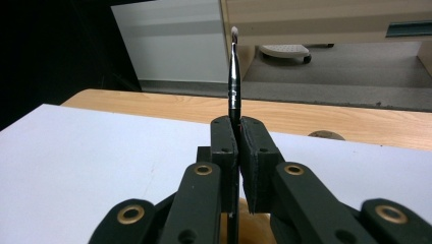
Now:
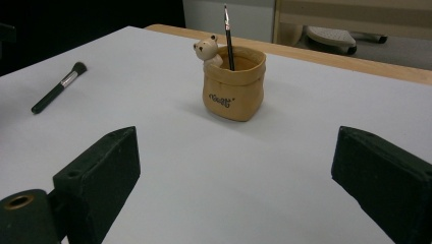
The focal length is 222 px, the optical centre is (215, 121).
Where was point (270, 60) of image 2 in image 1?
hidden
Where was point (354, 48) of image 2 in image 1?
[308, 57]
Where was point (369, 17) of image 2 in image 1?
[320, 29]
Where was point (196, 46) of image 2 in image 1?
out of view
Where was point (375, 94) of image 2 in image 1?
out of view
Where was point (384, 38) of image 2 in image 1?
[331, 44]
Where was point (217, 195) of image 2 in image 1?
out of view
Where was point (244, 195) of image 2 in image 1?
out of view
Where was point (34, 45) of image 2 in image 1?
out of view
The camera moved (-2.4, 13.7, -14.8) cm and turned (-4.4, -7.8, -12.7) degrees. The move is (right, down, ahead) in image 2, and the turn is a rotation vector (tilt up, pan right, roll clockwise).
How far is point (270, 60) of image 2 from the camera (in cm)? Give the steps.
Same point in image 1: hidden, so can't triangulate
Depth by eye ≈ 42.3 cm
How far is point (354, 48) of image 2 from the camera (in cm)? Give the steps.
Same point in image 1: (308, 57)
Lens distortion: small
Without the rotation = (308, 57) rotated by (4.4, 7.8, 12.7) degrees = (364, 61)
Disparity in y = 61 - 48 = 13 px
Pixels from centre = 61 - 121 = -60 px
Depth = (focal length × move down - pixels from centre × move ahead) / disparity = (222 × 13.7 - (-60) × (-14.8)) / 13 = (3041.4 - 888) / 13 = 2153.4 / 13 = 165.6 cm
